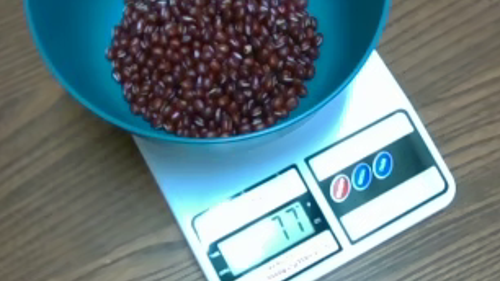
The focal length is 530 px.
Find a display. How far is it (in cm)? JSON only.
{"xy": [281, 229], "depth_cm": 29.9}
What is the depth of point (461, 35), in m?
0.350
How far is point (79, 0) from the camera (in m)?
0.276
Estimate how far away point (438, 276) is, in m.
0.311
